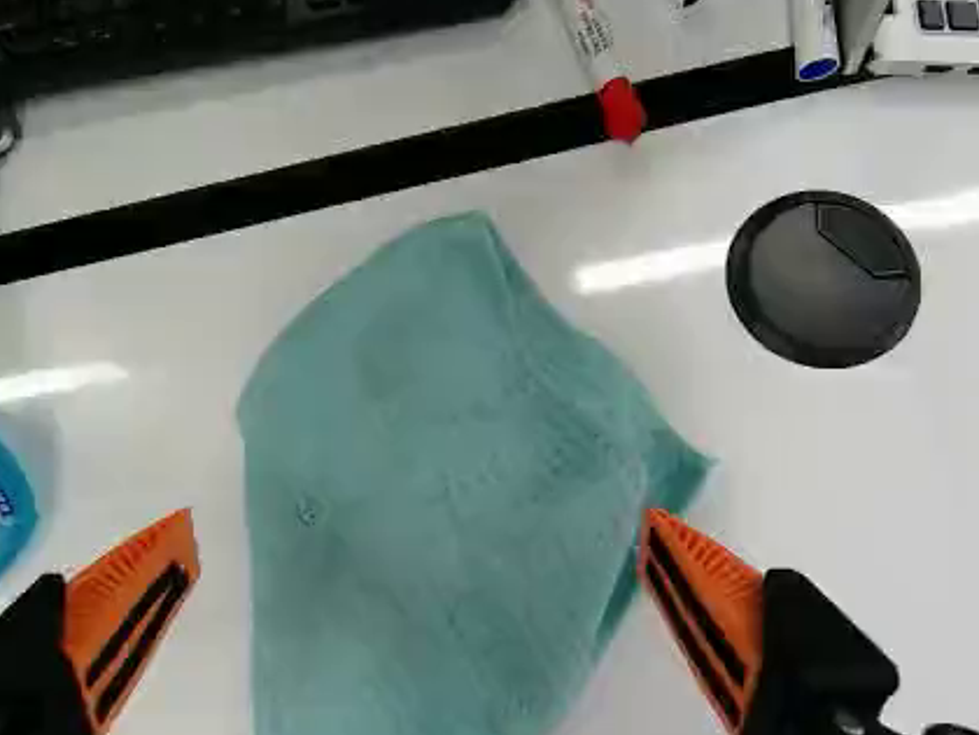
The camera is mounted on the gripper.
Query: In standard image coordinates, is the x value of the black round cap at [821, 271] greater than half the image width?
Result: Yes.
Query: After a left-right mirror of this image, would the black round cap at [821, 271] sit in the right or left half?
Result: Left.
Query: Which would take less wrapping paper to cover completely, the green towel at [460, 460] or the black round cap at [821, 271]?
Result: The black round cap.
